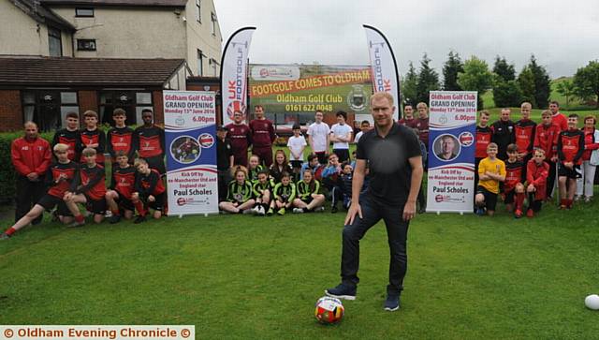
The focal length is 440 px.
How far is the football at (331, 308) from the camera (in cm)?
346.9
